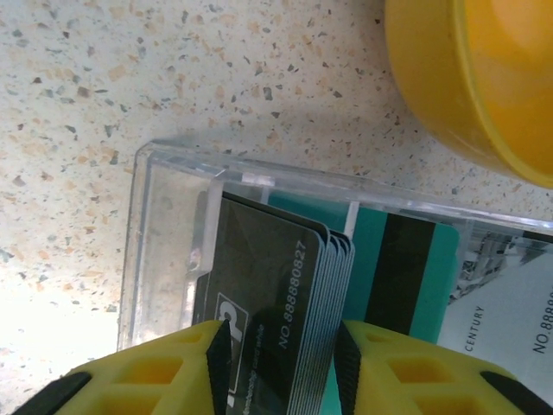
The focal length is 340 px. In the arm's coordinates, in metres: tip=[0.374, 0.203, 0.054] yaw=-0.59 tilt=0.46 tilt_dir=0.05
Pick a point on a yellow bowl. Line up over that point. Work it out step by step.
Yellow bowl: pixel (471, 60)
Spot straight below the gripper: (282, 336)
Error right in the picture ≈ 0.038 m
Error up in the picture ≈ 0.070 m
Picture right, in the arm's axes = (cos(yaw), sin(yaw)) = (cos(-0.59), sin(-0.59)) = (0.831, -0.556)
Picture up, in the arm's axes = (-sin(yaw), cos(yaw)) = (0.556, 0.831)
Move = error right × picture right + error up × picture up = 0.038 × (0.831, -0.556) + 0.070 × (0.556, 0.831) = (0.070, 0.037) m
Target = tip + move = (0.374, 0.203) + (0.070, 0.037) = (0.444, 0.240) m
Length of the move = √(0.070² + 0.037²) = 0.079 m
Lined up before the move (within 0.02 m)? 0.079 ≥ 0.02, so no
